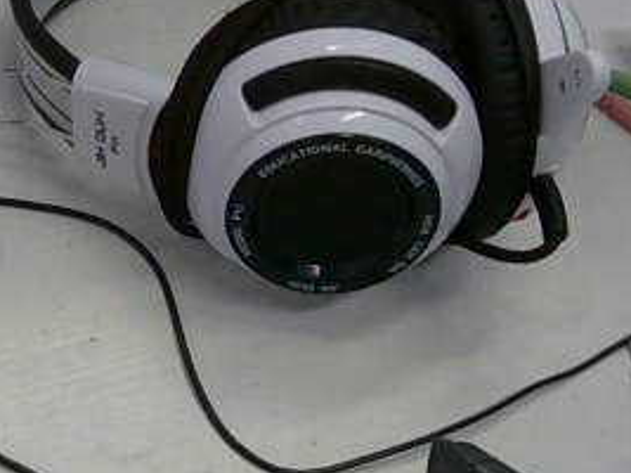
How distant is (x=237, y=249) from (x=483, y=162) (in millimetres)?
83

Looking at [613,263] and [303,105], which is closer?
[303,105]

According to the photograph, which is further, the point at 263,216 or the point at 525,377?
the point at 525,377

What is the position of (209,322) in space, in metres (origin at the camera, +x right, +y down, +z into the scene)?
(-0.037, 0.030, 0.324)

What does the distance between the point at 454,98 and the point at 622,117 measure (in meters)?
0.178

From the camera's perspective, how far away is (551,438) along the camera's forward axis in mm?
339

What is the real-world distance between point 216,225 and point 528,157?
4.01 inches

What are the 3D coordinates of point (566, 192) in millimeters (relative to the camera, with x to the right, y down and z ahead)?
(104, -17, 409)

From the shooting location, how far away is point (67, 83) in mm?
300

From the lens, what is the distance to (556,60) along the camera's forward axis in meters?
0.303

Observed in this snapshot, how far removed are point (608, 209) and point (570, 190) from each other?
0.058 ft

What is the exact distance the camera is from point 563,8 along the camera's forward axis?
1.065ft

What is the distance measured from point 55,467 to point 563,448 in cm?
18.0

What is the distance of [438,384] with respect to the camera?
13.30 inches

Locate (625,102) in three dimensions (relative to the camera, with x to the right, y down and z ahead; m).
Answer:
(0.136, -0.058, 0.441)

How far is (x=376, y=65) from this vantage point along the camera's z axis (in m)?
0.277

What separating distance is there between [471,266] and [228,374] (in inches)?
4.43

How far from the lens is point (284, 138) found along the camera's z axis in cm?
27.3

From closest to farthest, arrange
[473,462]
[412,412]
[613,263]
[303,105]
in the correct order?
[473,462] < [303,105] < [412,412] < [613,263]

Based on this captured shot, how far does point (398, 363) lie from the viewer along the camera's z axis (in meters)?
0.338

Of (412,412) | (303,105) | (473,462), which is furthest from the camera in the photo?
(412,412)

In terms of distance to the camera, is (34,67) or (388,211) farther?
(34,67)

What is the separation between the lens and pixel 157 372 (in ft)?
1.008
